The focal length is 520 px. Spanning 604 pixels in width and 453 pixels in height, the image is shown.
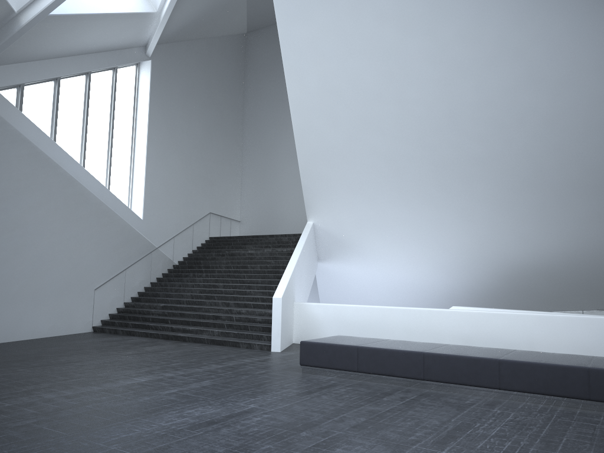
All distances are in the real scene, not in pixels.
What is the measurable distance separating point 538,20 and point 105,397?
946cm

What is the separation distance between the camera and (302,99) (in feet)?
46.2

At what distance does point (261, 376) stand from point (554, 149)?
7675mm

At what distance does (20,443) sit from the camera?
5.08 metres

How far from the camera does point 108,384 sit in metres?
7.97

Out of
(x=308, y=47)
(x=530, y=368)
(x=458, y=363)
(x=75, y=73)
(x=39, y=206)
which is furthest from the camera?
(x=75, y=73)

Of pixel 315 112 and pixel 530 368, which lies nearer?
pixel 530 368

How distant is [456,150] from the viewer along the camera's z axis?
1251 centimetres

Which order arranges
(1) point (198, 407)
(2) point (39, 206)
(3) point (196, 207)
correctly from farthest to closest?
(3) point (196, 207) → (2) point (39, 206) → (1) point (198, 407)

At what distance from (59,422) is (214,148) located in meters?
19.1

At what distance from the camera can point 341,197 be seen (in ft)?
53.3

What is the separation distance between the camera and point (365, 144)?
14.0 metres

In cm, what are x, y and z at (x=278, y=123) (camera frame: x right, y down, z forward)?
(-119, -512, 2604)

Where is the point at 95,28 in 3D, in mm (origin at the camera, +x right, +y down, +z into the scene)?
(-5631, -5405, 14288)

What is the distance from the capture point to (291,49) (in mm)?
13003

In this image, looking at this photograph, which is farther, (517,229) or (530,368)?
(517,229)

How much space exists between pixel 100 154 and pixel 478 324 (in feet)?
42.0

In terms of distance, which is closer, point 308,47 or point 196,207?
point 308,47

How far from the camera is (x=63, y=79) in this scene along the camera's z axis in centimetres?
1566

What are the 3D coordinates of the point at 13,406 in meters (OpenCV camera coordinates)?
(-3.60, 2.24, 6.53)

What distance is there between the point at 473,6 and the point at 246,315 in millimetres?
9475

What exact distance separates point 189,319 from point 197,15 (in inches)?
439

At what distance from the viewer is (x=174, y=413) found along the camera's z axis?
636 cm
